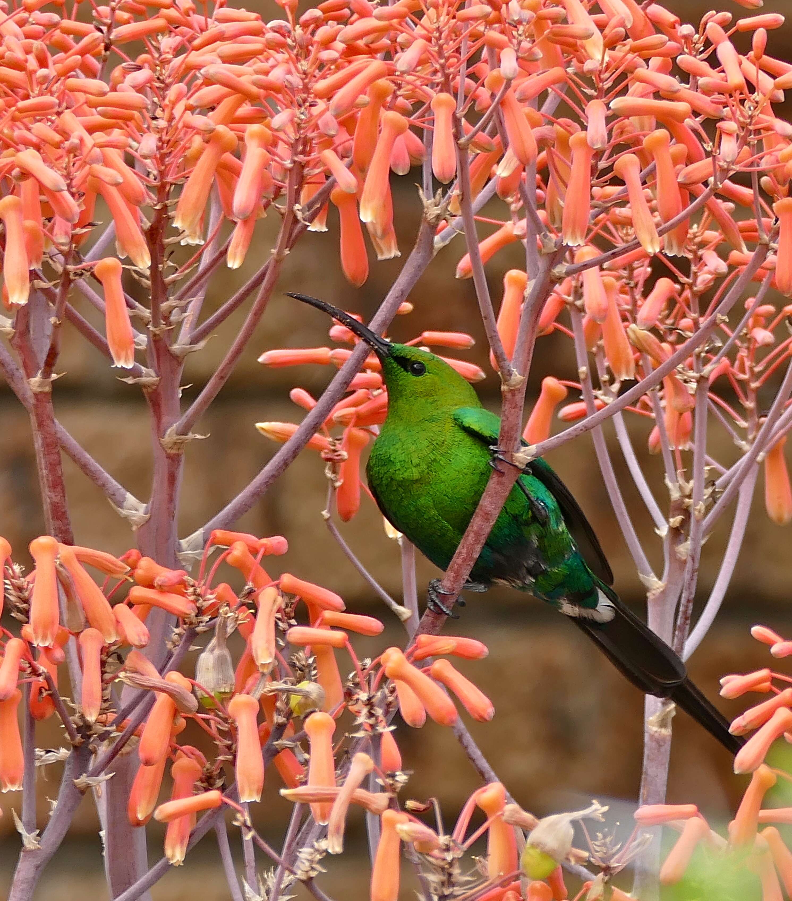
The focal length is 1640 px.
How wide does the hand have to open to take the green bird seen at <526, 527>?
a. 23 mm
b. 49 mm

b

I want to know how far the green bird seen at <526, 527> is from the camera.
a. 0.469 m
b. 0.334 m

a

